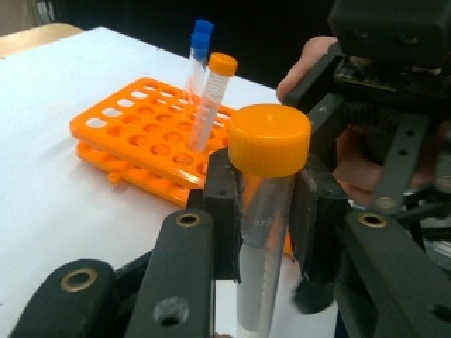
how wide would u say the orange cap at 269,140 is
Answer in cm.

2.3 centimetres

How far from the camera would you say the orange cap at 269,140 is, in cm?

8.3 centimetres

